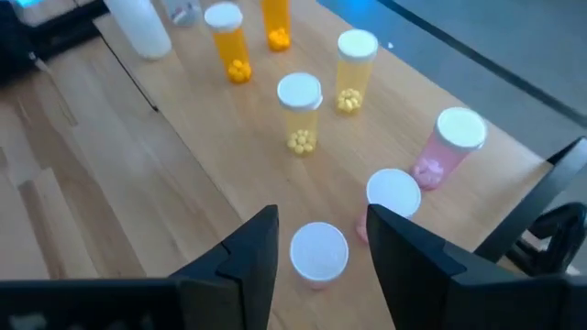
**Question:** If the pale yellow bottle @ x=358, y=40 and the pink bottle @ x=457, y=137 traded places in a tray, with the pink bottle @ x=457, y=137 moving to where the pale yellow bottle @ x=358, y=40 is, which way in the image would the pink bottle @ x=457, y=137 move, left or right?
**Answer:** Left.

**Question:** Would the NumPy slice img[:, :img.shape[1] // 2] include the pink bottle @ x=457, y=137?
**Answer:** No.

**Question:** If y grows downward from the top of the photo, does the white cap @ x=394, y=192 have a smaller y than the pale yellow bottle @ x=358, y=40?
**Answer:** No.

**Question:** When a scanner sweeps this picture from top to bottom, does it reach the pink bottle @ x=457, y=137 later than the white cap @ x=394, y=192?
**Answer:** No.

